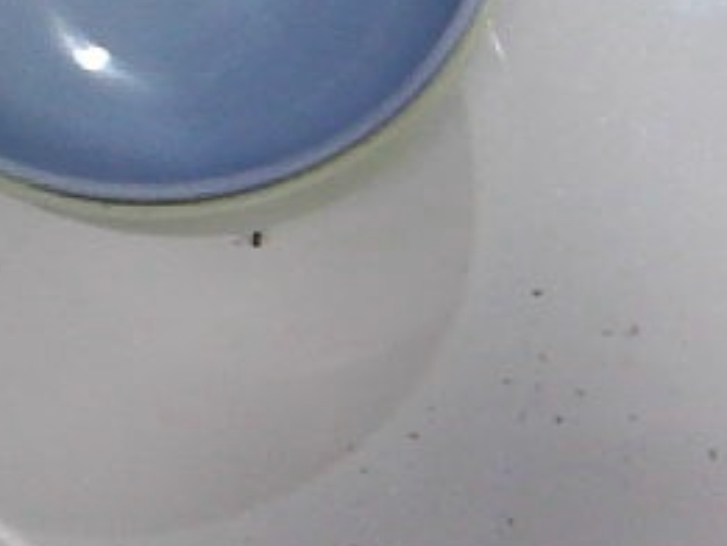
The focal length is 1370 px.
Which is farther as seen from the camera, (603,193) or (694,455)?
(603,193)

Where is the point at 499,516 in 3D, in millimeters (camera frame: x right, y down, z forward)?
(29, 53, 292)

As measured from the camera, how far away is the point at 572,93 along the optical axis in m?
0.323

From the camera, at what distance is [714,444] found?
29.3 cm

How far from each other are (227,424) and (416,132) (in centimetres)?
8.0

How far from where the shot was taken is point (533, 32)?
32.9cm

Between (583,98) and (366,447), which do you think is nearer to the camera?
(366,447)

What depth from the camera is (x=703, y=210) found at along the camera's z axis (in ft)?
1.018

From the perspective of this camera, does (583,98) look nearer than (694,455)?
No

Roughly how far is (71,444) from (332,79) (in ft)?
0.319

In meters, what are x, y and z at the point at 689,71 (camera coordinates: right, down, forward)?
(0.077, -0.048, 0.322)

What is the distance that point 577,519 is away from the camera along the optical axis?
0.290 m

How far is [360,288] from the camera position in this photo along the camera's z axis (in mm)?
312

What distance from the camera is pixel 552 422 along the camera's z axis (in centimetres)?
29.8

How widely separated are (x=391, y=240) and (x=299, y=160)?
6.7cm

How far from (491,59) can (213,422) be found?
0.107 m

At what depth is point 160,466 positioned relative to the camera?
0.303m

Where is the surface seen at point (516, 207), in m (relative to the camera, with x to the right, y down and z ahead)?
(0.035, -0.015, 0.315)

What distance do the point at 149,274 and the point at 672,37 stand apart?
0.440ft

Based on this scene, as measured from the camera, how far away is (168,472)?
11.92 inches

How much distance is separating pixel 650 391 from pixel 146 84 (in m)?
0.131
